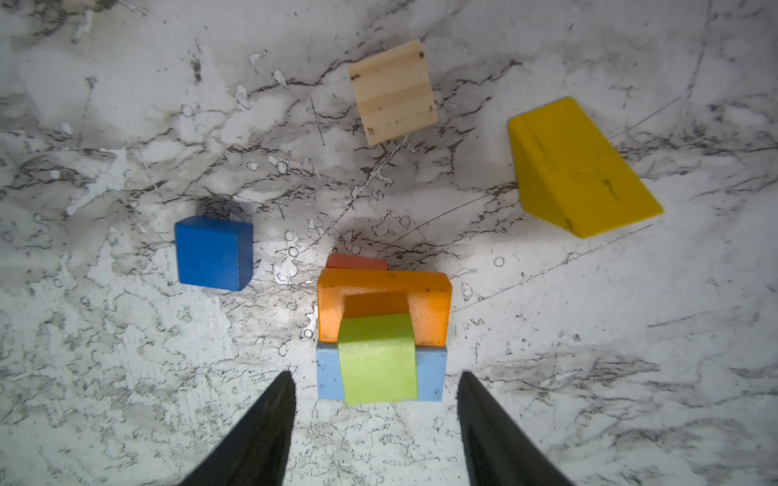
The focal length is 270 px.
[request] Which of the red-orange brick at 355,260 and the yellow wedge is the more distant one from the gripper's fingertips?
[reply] The yellow wedge.
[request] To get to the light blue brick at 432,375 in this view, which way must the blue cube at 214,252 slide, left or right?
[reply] Right.
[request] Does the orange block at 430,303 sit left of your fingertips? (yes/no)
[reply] No.
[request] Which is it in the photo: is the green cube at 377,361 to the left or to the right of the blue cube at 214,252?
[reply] Right.
